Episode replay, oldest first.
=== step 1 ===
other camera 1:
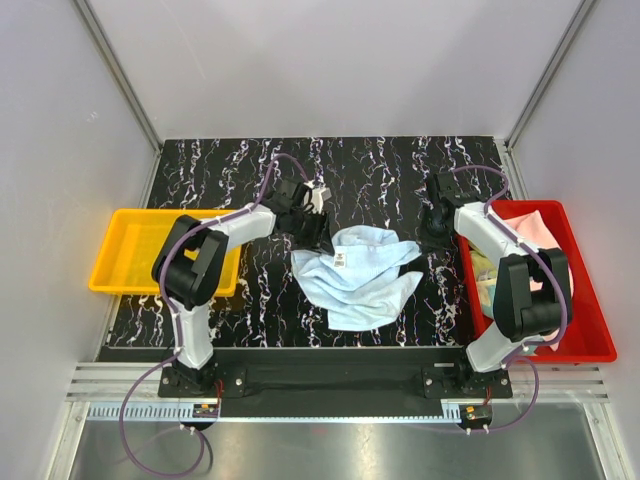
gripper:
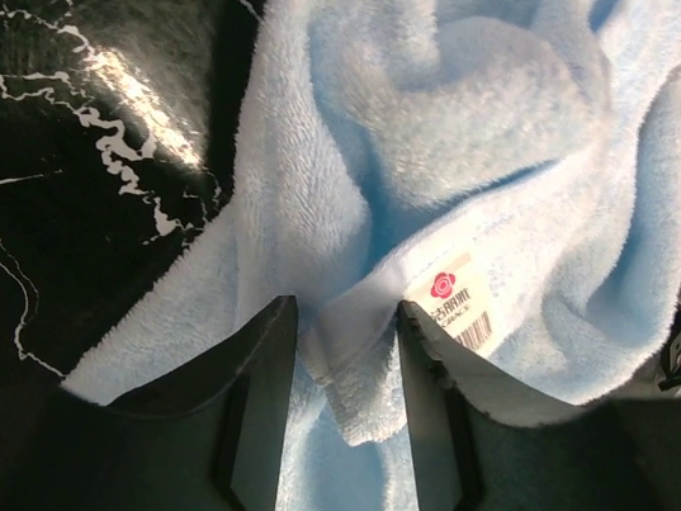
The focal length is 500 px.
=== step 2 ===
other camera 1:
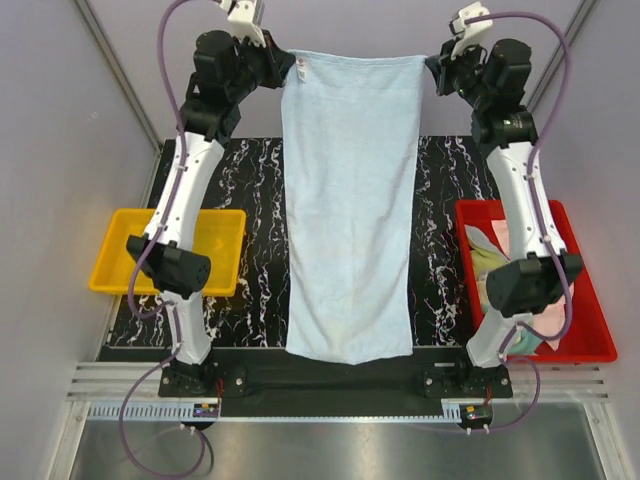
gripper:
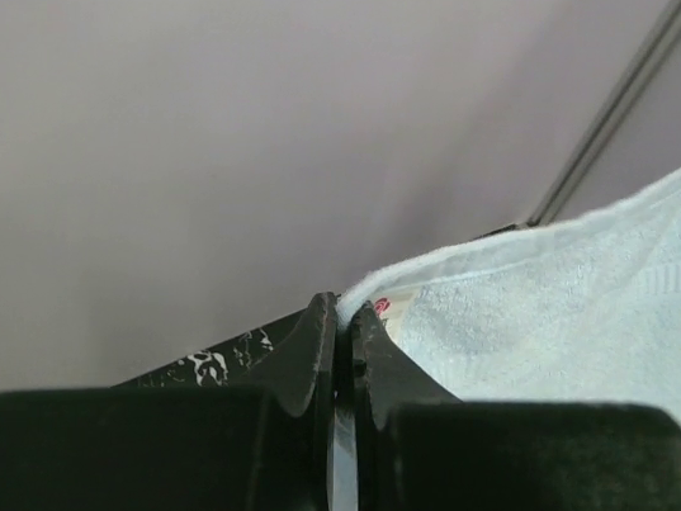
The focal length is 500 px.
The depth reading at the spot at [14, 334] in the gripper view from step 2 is 45.0 centimeters.
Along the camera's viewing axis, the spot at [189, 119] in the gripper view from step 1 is 14.1 centimeters out.
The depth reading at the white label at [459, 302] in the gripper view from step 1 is 15.4 centimeters.
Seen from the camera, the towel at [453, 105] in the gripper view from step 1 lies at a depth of 13.5 centimeters.
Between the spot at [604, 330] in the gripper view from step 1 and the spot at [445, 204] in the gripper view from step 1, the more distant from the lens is the spot at [604, 330] in the gripper view from step 1.
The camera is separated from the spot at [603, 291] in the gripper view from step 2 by 24.4 centimeters.
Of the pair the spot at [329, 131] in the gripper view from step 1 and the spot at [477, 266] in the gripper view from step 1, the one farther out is the spot at [477, 266] in the gripper view from step 1.
